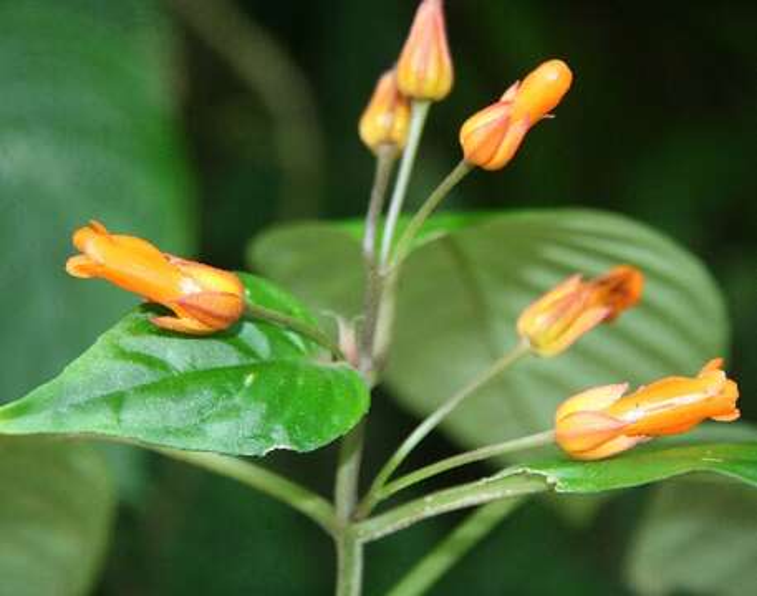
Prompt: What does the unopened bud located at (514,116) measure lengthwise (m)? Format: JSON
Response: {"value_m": 0.018}

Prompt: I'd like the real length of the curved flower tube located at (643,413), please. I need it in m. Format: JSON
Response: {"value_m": 0.024}

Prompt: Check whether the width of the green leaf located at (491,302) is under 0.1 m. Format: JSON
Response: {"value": true}

